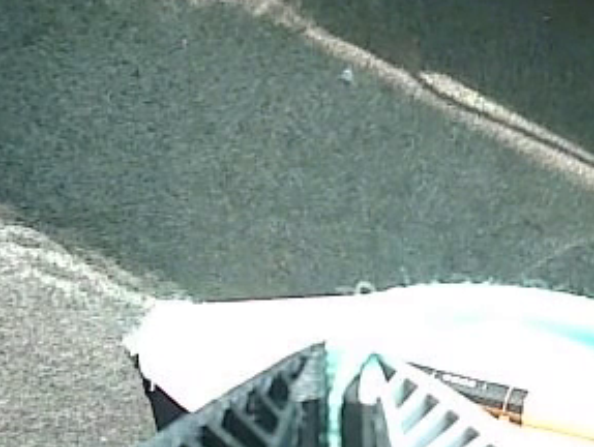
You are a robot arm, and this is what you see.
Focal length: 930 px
The camera sees the spot at pixel (390, 189) at a depth of 334 mm.
The distance between the camera and the spot at pixel (340, 185) comes out to 332 mm.
Going straight from the spot at pixel (481, 236) to the spot at pixel (3, 249) covers 161 mm.
Looking through the camera, the spot at pixel (588, 27) is about 359 mm away.
The distance from the camera to the spot at pixel (3, 249) is 313 mm.
From the lens, the spot at pixel (481, 236) is about 335 mm away.
The range from the camera to the spot at pixel (52, 23) is 332 mm.
